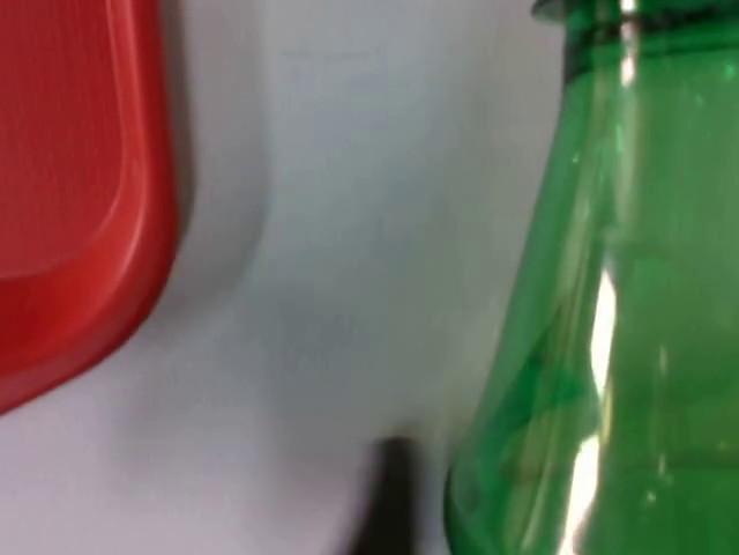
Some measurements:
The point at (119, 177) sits 10.5 centimeters from the camera.
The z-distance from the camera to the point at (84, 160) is 10.7 centimeters.
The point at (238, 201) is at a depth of 11.2 centimeters.
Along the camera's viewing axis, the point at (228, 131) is 11.0 centimeters out.
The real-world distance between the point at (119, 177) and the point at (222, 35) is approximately 2.7 centimeters.
